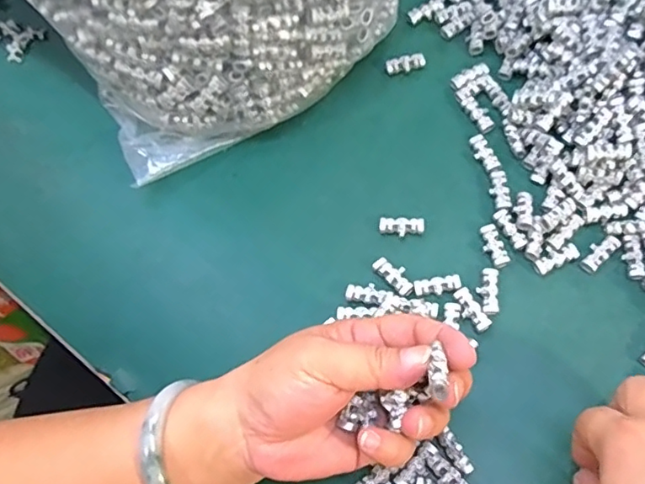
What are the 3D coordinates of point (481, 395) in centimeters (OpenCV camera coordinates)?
(9.7, 9.3, 31.6)

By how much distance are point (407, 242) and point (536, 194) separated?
0.10 meters

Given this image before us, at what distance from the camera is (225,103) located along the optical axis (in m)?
0.40

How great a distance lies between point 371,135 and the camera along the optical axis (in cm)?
41.8

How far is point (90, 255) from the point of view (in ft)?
1.28

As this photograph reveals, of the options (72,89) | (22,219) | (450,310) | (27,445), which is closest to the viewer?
(27,445)

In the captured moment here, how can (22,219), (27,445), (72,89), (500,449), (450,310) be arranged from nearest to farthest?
(27,445) < (500,449) < (450,310) < (22,219) < (72,89)

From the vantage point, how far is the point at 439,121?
0.41m

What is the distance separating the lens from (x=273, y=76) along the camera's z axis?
38.8cm

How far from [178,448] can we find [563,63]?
349mm

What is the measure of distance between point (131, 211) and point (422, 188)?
0.659 feet

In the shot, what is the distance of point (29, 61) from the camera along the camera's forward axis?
0.48 metres

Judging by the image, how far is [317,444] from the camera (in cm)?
25.9

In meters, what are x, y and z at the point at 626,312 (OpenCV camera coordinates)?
(0.193, 0.044, 0.323)

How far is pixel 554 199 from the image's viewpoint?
0.36m

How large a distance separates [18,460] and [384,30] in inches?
14.18

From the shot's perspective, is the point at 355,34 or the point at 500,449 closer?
the point at 500,449

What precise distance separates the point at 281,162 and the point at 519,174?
169 millimetres

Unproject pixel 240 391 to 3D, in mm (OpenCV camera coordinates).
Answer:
(-38, 72, 261)

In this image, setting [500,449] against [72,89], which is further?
[72,89]

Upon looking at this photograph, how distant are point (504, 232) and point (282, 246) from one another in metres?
0.15

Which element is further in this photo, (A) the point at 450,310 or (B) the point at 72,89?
(B) the point at 72,89

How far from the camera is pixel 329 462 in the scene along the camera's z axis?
0.26 m
